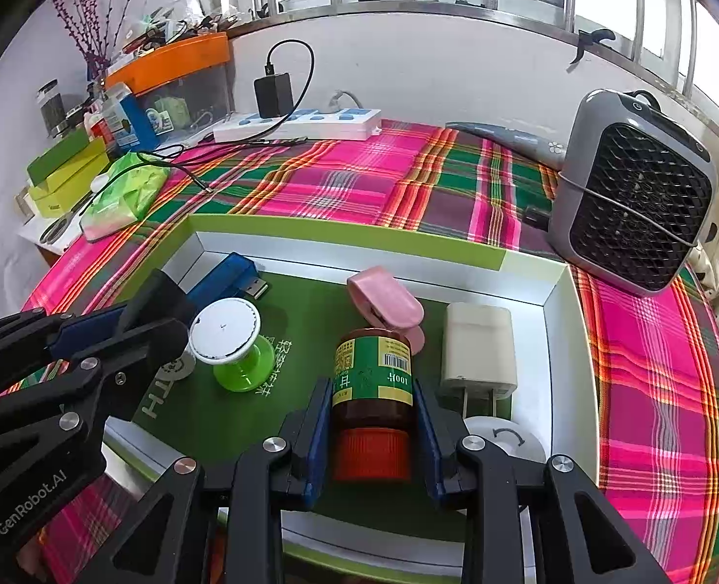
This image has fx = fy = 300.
The vector from the white power strip at <299, 126> to the white charger at <477, 350> has a length of 35.6 cm.
The blue USB stick at <225, 282> lies at roughly 15.9 cm from the camera.
The camera sees the white charger at <477, 350> at a depth of 11.8 cm.
As the crow flies, the white round disc at <504, 438> to the brown medicine bottle at <374, 375> is 5.3 cm.
The z-distance from the camera to point <119, 293> is 13.3 cm.
